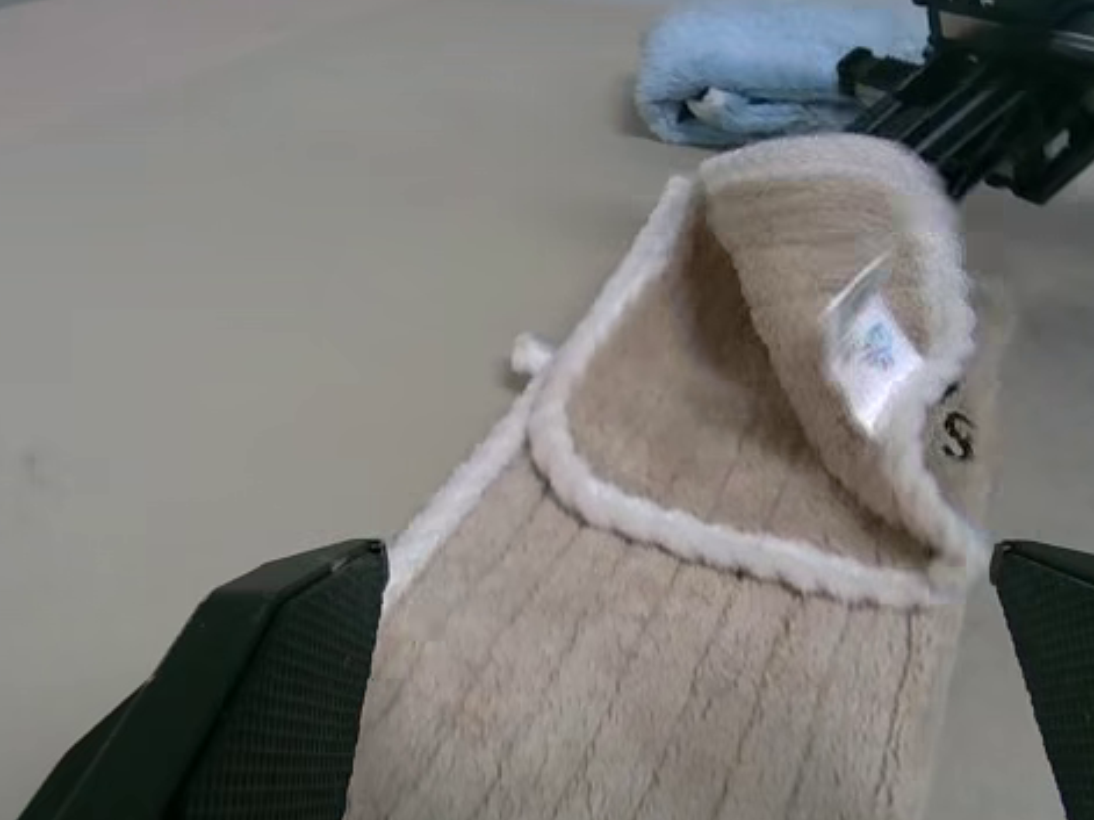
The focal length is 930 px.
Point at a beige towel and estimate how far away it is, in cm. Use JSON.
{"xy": [674, 619], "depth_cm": 18.5}
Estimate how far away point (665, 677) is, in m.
0.173
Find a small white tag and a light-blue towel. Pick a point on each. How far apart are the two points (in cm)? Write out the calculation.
Small white tag: pixel (869, 351), depth ≈ 21.0 cm
Light-blue towel: pixel (737, 73), depth ≈ 41.2 cm
Gap in the image plane ≈ 15.9 cm
Depth gap = 41.2 - 21.0 = 20.2 cm
Total distance = √(gap in the image plane² + depth gap²) = √(15.9² + 20.2²) = 25.7 cm
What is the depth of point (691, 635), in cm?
18.2
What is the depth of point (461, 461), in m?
0.227
